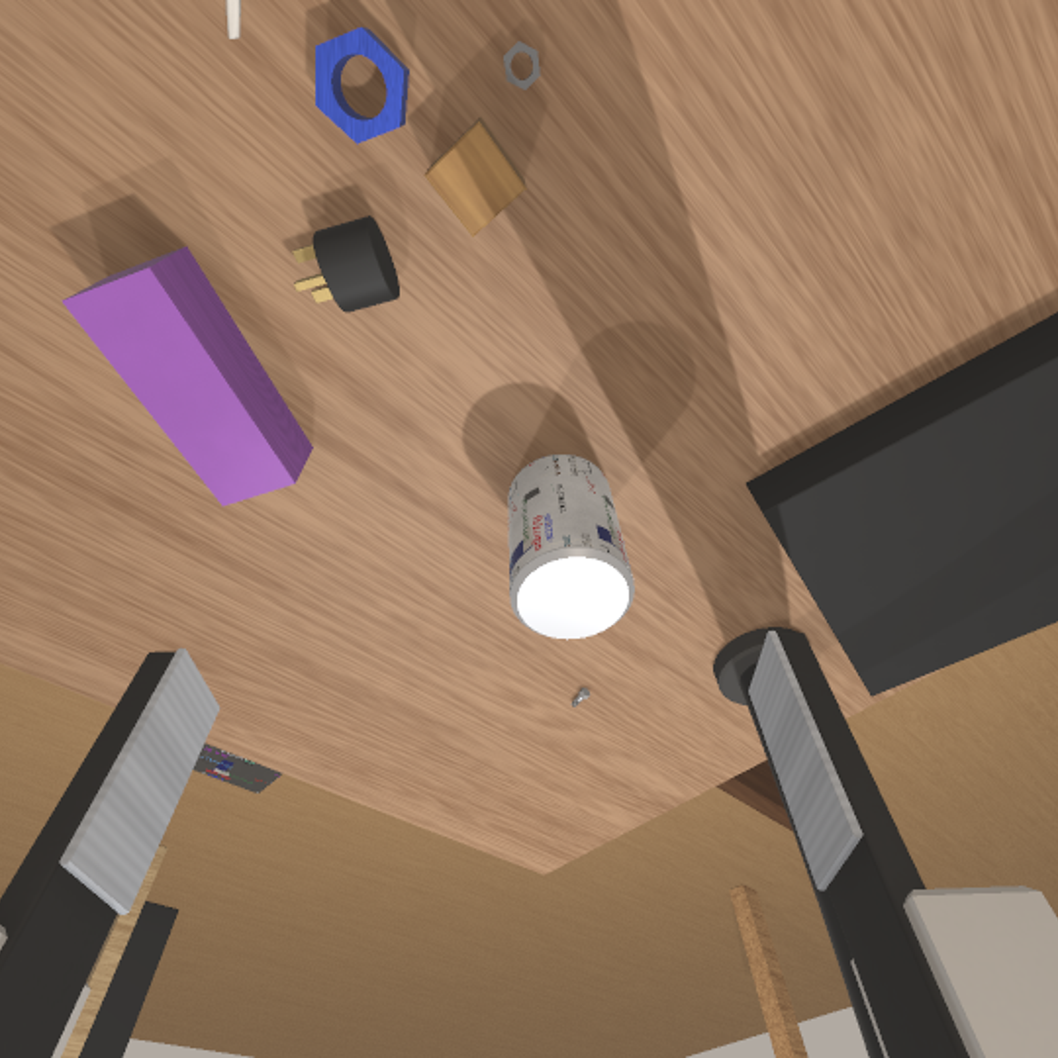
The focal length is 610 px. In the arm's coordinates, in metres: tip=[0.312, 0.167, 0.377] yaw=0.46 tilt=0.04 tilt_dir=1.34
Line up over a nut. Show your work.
Nut: at (535, 65)
Spot straight below the gripper: (494, 259)
Gap right in the picture: about 0.025 m
Gap up in the picture: about 0.086 m
Picture right, in the arm's axes = (cos(yaw), sin(yaw)) = (cos(0.46), sin(0.46)) = (0.896, 0.444)
Picture up, in the arm's axes = (-sin(yaw), cos(yaw)) = (-0.444, 0.896)
Move = gap right * picture right + gap up * picture up = 0.025 * (0.896, 0.444) + 0.086 * (-0.444, 0.896) = (-0.016, 0.088) m
Target = tip + move = (0.312, 0.167) + (-0.016, 0.088) = (0.296, 0.255) m
Distance to move = sqrt((-0.016)^2 + 0.088^2) = 0.089 m
Lined up before moving (within 0.02 m)? 0.089 >= 0.02, so no
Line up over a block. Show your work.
Block: at (477, 177)
Spot straight below the gripper: (494, 259)
Gap right in the picture: about -0.005 m
Gap up in the picture: about 0.045 m
Picture right, in the arm's axes = (cos(yaw), sin(yaw)) = (cos(0.46), sin(0.46)) = (0.896, 0.444)
Picture up, in the arm's axes = (-sin(yaw), cos(yaw)) = (-0.444, 0.896)
Move = gap right * picture right + gap up * picture up = -0.005 * (0.896, 0.444) + 0.045 * (-0.444, 0.896) = (-0.024, 0.038) m
Target = tip + move = (0.312, 0.167) + (-0.024, 0.038) = (0.288, 0.205) m
Distance to move = sqrt((-0.024)^2 + 0.038^2) = 0.045 m
Lined up before moving (within 0.02 m)? 0.045 >= 0.02, so no
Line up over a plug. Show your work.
Plug: at (351, 265)
Spot straight below the gripper: (494, 259)
Gap right in the picture: about -0.072 m
Gap up in the picture: about 0.007 m
Picture right, in the arm's axes = (cos(yaw), sin(yaw)) = (cos(0.46), sin(0.46)) = (0.896, 0.444)
Picture up, in the arm's axes = (-sin(yaw), cos(yaw)) = (-0.444, 0.896)
Move = gap right * picture right + gap up * picture up = -0.072 * (0.896, 0.444) + 0.007 * (-0.444, 0.896) = (-0.068, -0.026) m
Target = tip + move = (0.312, 0.167) + (-0.068, -0.026) = (0.244, 0.141) m
Distance to move = sqrt((-0.068)^2 + (-0.026)^2) = 0.073 m
Lined up before moving (within 0.02 m)? 0.073 >= 0.02, so no
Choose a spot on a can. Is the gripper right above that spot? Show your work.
Can: at (567, 549)
Spot straight below the gripper: (494, 259)
Gap right in the picture: about 0.033 m
Gap up in the picture: about -0.128 m
Picture right, in the arm's axes = (cos(yaw), sin(yaw)) = (cos(0.46), sin(0.46)) = (0.896, 0.444)
Picture up, in the arm's axes = (-sin(yaw), cos(yaw)) = (-0.444, 0.896)
Move = gap right * picture right + gap up * picture up = 0.033 * (0.896, 0.444) + (-0.128) * (-0.444, 0.896) = (0.086, -0.100) m
Target = tip + move = (0.312, 0.167) + (0.086, -0.100) = (0.398, 0.067) m
Distance to move = sqrt(0.086^2 + (-0.100)^2) = 0.132 m
Lined up (within 0.02 m)? 0.132 >= 0.02, so no
